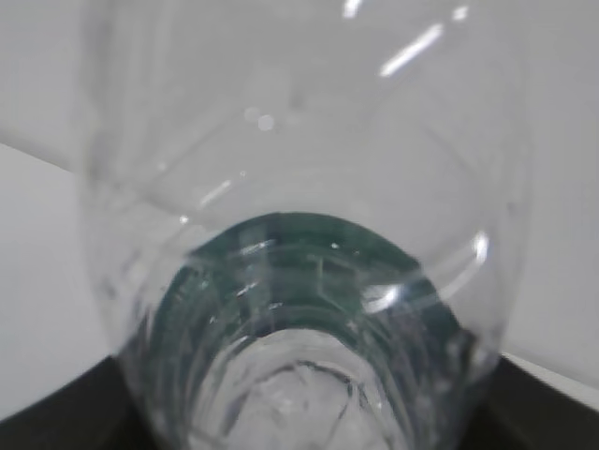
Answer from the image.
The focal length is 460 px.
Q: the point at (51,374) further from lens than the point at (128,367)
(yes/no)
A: yes
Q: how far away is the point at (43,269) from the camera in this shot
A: roughly 41.7 cm
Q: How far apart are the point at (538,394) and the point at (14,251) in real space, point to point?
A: roughly 46.2 cm
